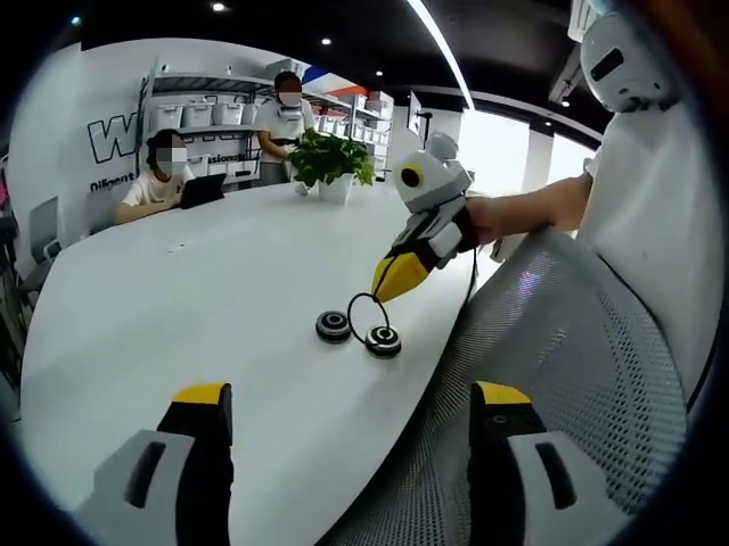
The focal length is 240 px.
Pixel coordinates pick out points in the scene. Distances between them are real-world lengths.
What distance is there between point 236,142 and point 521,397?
329.4cm

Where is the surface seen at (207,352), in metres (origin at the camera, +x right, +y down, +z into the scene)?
(-0.179, 0.090, 0.233)

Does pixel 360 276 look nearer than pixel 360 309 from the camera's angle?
No

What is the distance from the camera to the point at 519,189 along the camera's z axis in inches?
167.97

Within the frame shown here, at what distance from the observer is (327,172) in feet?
2.86

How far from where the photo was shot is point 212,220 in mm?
662

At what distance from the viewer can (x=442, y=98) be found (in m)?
4.29

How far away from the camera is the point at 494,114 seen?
3.90m

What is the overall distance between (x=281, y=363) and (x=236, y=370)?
5.2cm

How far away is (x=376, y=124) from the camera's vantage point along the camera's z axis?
423.1 cm

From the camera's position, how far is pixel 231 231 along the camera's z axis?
22.69 inches

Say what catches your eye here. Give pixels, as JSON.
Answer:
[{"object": "ring", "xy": [352, 316]}]

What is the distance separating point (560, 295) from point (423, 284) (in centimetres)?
27.1

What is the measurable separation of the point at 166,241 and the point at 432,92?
5.92 m

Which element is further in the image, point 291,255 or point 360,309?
point 291,255

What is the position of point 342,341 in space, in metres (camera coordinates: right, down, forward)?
(-0.021, 0.080, 0.283)

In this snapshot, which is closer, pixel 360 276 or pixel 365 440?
pixel 365 440

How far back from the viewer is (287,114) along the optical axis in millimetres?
1399
